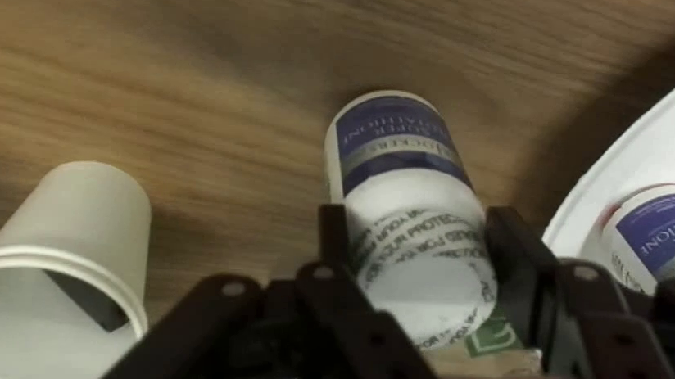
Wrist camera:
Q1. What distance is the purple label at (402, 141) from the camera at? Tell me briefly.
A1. The purple label at (402, 141) is at a depth of 18.7 centimeters.

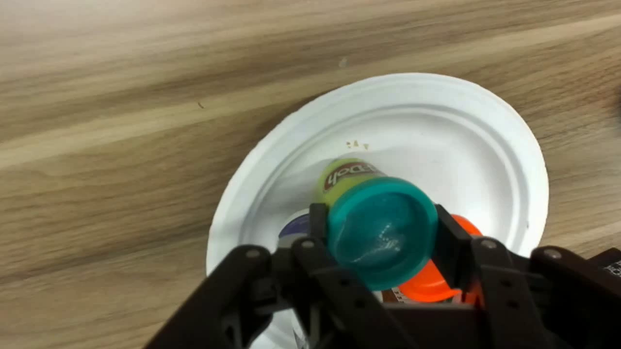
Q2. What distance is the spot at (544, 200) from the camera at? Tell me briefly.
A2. The spot at (544, 200) is at a depth of 22.8 centimeters.

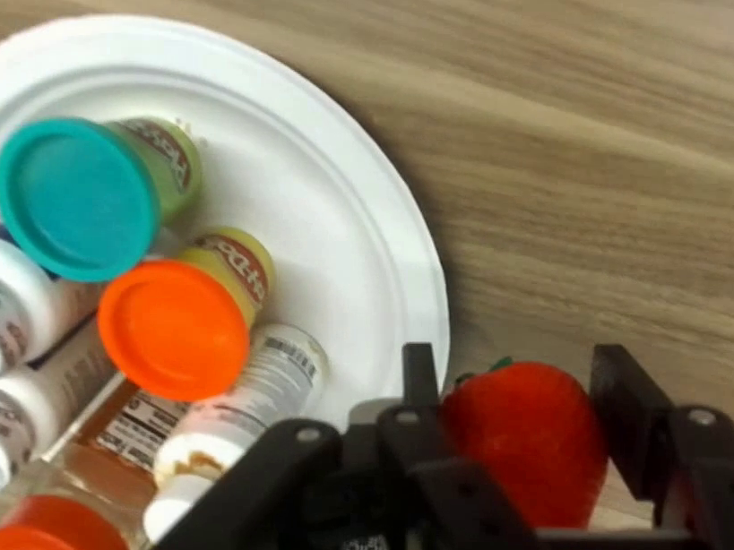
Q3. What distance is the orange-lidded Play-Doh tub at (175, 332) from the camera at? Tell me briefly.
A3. The orange-lidded Play-Doh tub at (175, 332) is at a depth of 21.9 centimeters.

